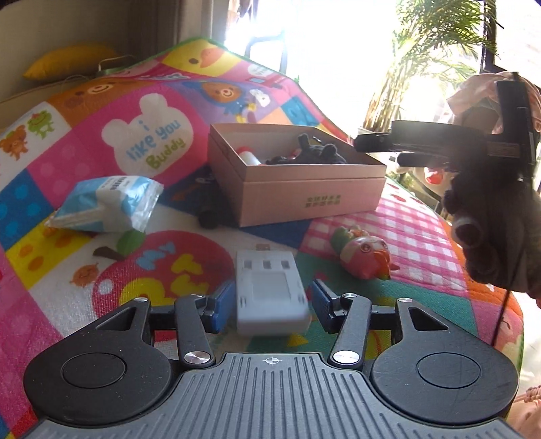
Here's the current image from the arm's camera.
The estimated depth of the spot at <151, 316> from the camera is 0.08 m.
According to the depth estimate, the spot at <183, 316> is 0.08 m from the camera.
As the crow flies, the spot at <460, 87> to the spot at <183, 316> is 0.93 m.
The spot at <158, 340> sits 0.15 m from the camera.
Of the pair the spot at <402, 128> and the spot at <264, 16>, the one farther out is the spot at <264, 16>.
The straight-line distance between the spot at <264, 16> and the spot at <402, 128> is 3.16 m.
